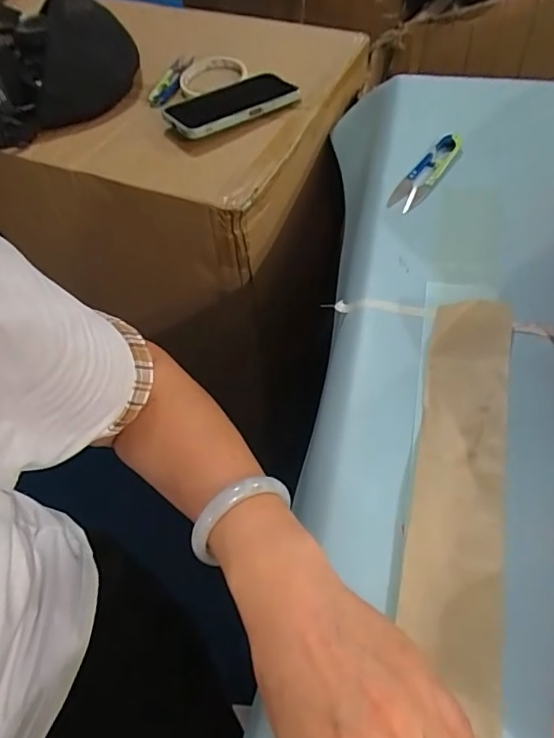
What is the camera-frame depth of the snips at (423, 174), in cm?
49.1
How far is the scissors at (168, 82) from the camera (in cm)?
65.6
